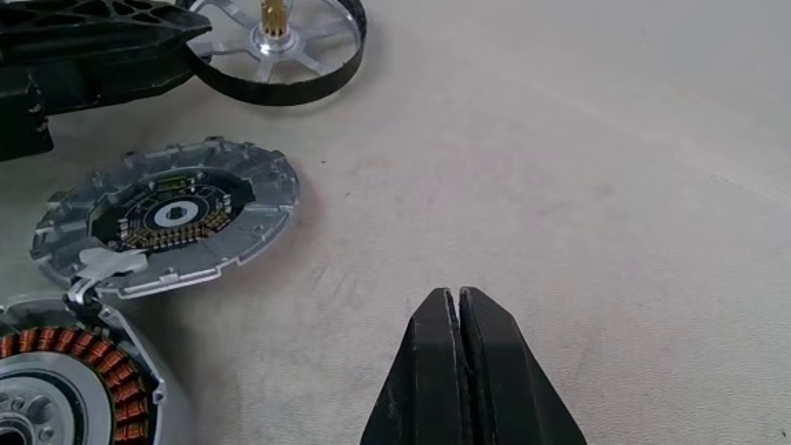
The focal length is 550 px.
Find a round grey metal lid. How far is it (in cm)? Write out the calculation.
Pixel: (157, 223)
Edge pixels: (32, 245), (298, 192)
Span in pixels = √((298 − 32)² + (245 − 192)²) = 271 px
True span ≈ 8.7 cm
Distance = focal length × true span ÷ span in pixels = 550 × 8.7 ÷ 271 = 17.7 cm
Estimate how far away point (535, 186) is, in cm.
20.8
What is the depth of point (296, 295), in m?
0.19
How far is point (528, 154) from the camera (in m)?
0.22
